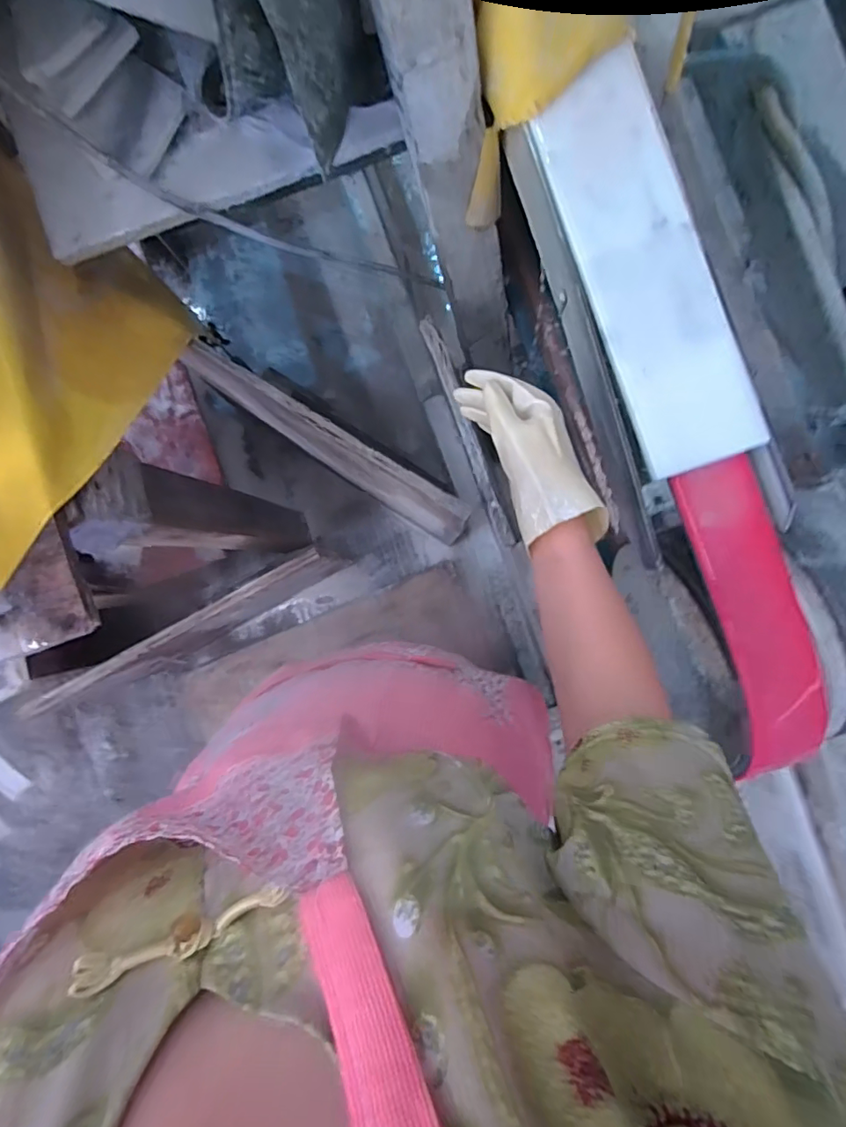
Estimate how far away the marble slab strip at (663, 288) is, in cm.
44.1
